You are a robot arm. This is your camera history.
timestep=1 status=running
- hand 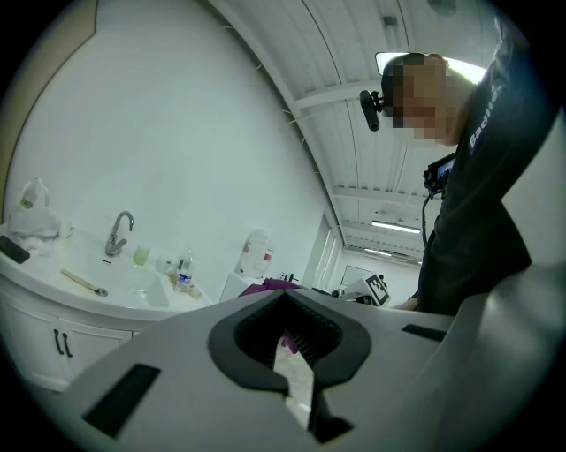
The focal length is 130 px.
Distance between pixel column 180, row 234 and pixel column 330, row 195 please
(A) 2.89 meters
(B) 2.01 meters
(A) 2.89 meters

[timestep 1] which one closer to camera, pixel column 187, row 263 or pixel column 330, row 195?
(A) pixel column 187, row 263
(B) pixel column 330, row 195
(A) pixel column 187, row 263

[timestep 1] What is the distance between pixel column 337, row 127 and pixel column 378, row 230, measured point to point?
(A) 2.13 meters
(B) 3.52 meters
(B) 3.52 meters

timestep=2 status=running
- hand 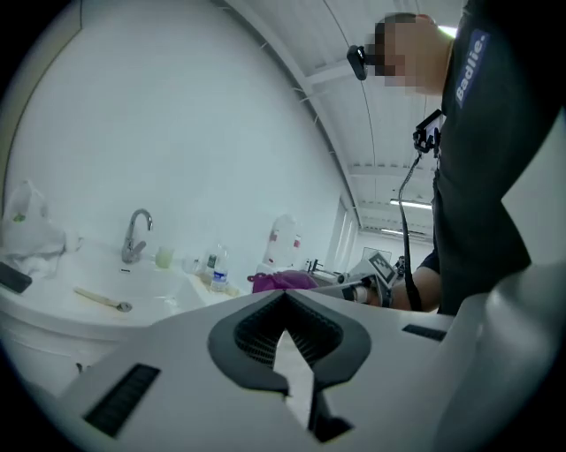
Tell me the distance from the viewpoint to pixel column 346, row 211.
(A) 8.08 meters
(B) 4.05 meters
(B) 4.05 meters

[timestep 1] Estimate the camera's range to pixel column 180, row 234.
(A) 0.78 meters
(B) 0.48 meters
(A) 0.78 meters

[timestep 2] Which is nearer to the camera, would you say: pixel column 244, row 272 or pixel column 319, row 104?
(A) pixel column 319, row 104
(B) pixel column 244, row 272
(B) pixel column 244, row 272

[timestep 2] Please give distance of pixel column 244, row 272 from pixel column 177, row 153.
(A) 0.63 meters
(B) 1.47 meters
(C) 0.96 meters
(C) 0.96 meters

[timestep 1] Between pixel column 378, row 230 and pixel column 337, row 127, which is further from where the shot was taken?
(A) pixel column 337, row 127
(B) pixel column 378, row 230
(B) pixel column 378, row 230

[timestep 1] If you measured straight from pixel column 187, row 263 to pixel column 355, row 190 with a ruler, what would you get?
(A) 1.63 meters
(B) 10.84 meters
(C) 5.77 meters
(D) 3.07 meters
(D) 3.07 meters

